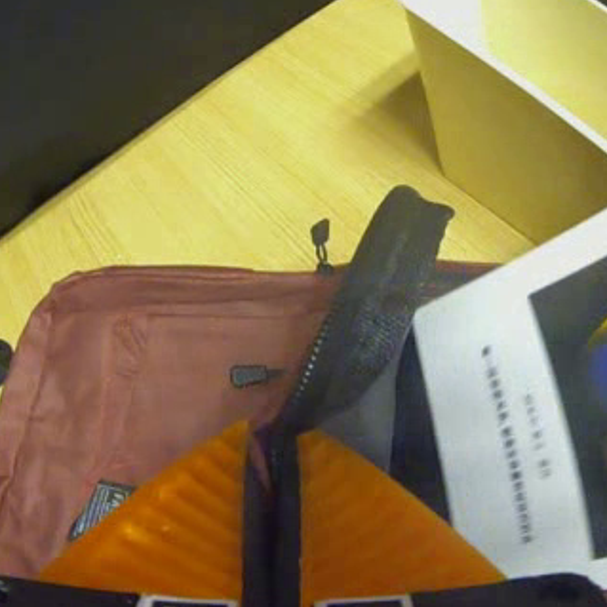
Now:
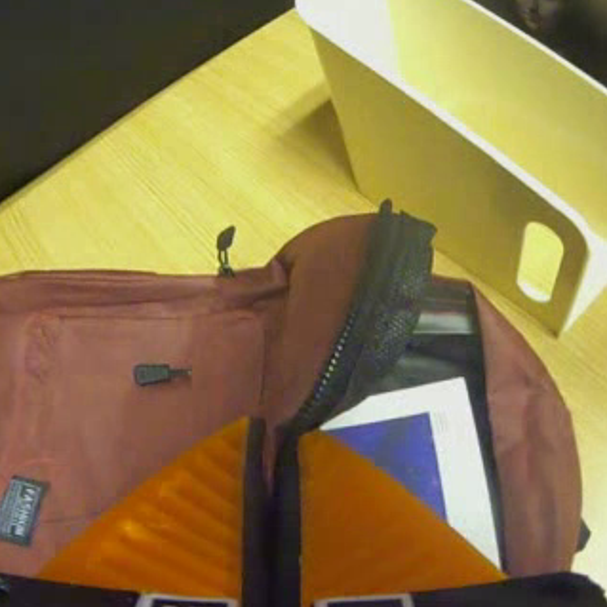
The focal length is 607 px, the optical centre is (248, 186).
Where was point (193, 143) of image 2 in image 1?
[266, 123]
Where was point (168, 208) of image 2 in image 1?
[242, 190]
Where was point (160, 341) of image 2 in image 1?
[257, 341]
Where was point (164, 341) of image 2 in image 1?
[261, 341]
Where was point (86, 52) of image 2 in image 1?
[158, 33]
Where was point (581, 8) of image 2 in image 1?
out of view
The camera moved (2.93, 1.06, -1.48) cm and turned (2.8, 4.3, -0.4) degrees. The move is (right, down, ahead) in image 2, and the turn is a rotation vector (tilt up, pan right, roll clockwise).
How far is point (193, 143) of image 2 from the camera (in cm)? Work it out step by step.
Match in image 1: (266, 123)
Lens distortion: too large to triangulate
Depth by eye ~ 55.8 cm
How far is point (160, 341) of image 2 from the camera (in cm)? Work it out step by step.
Match in image 1: (257, 341)
Lens distortion: too large to triangulate
Depth by eye ~ 34.5 cm
